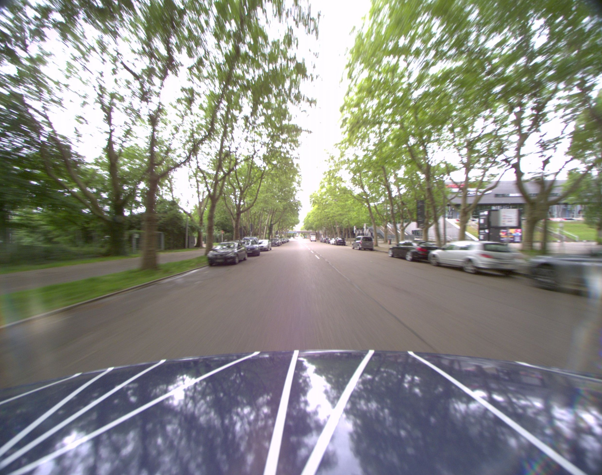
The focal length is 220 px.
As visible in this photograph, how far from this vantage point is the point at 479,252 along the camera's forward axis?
941 cm

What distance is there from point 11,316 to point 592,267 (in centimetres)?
1405

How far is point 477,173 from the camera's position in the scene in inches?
1253

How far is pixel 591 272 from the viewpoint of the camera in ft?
18.8

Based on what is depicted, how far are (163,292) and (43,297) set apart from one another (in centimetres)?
318

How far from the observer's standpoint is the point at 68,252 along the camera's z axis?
1433 cm

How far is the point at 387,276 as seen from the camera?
9.15m

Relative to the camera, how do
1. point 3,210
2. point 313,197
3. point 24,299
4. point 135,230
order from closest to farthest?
point 24,299 < point 3,210 < point 135,230 < point 313,197

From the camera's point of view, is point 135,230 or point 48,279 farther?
point 135,230

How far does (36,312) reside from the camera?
530cm

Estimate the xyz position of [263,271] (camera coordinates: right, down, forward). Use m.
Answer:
(-1.89, 1.70, 11.17)

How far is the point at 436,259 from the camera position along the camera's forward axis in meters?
12.2

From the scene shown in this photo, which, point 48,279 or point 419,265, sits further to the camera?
point 419,265

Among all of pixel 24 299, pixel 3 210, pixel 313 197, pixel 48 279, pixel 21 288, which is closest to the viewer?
pixel 24 299

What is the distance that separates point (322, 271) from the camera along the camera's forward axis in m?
10.1

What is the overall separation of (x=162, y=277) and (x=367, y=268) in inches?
381

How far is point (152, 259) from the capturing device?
404 inches

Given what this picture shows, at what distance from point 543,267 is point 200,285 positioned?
11.4 m

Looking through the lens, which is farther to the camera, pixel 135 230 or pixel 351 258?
pixel 135 230

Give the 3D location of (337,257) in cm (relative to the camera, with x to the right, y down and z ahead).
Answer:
(270, 151, 1669)

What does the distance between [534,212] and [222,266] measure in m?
23.6

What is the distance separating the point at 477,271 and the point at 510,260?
3.87 feet

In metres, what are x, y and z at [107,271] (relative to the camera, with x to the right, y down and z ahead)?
(-9.93, 1.76, 11.15)
